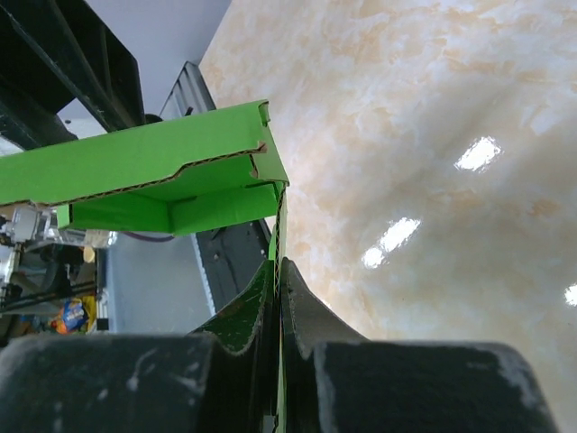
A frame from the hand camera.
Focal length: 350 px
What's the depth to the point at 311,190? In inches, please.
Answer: About 14.6 in
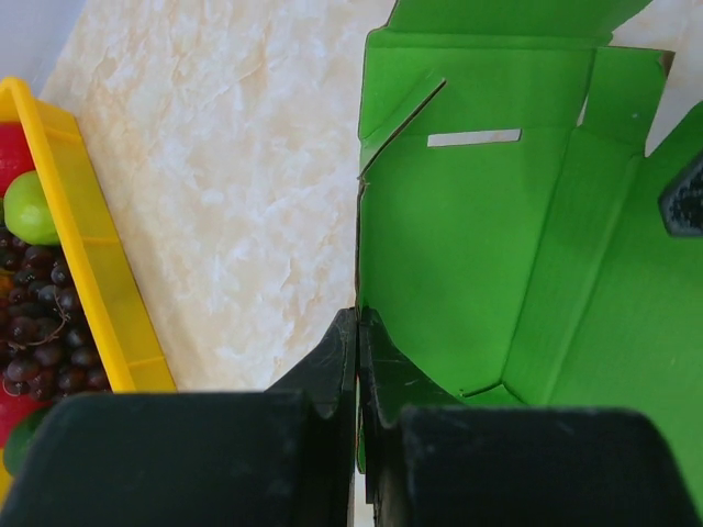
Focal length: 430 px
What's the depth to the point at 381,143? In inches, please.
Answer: About 4.6 in
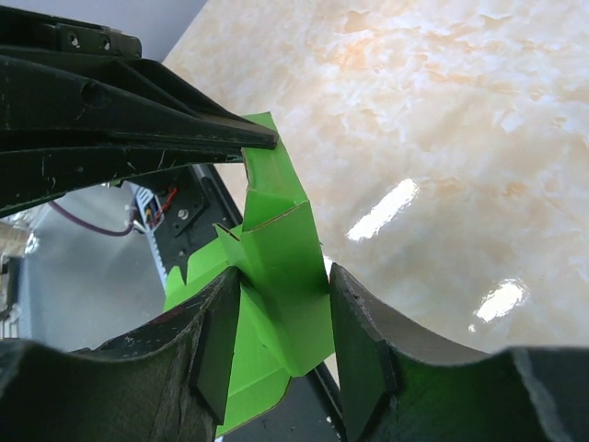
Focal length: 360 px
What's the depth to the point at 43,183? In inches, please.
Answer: About 5.0 in
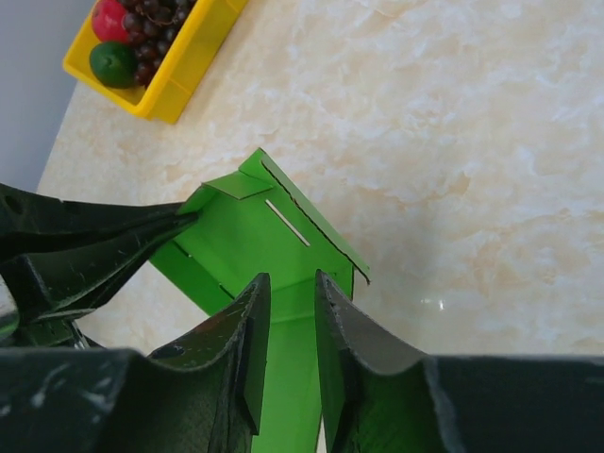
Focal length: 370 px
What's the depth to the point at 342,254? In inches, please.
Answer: About 7.9 in
